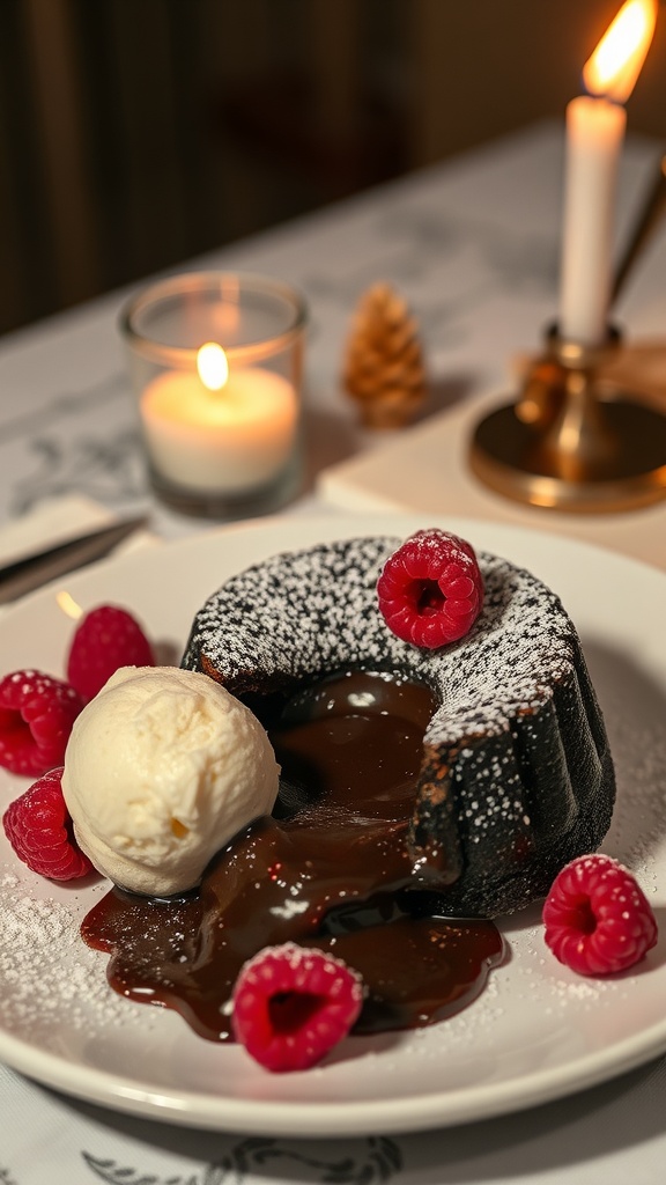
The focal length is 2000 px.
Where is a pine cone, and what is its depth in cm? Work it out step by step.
Position in the image: (384, 360)
Endpoints: (379, 284), (389, 427)
Apparent size = √((389 − 379)² + (427 − 284)²) = 143 px
Actual size ≈ 4.1 cm
Depth = focal length × actual size ÷ apparent size = 2000 × 4.1 ÷ 143 = 57.3 cm
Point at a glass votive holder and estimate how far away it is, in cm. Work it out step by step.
Position in the image: (220, 390)
Endpoints: (205, 274), (231, 519)
Apparent size = √((231 − 205)² + (519 − 274)²) = 246 px
Actual size ≈ 6.5 cm
Depth = focal length × actual size ÷ apparent size = 2000 × 6.5 ÷ 246 = 52.8 cm
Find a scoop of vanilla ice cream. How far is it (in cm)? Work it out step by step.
Position in the image: (164, 777)
Endpoints: (123, 885), (202, 675)
Apparent size = √((202 − 123)² + (885 − 675)²) = 224 px
Actual size ≈ 4.4 cm
Depth = focal length × actual size ÷ apparent size = 2000 × 4.4 ÷ 224 = 39.3 cm
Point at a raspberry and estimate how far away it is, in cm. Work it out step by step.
Position in the image: (294, 1005)
Endpoints: (238, 1040), (350, 969)
Apparent size = √((350 − 238)² + (1040 − 969)²) = 133 px
Actual size ≈ 2.4 cm
Depth = focal length × actual size ÷ apparent size = 2000 × 2.4 ÷ 133 = 36.1 cm
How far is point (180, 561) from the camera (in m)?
0.477
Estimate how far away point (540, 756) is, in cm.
39.1
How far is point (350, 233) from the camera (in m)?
0.701
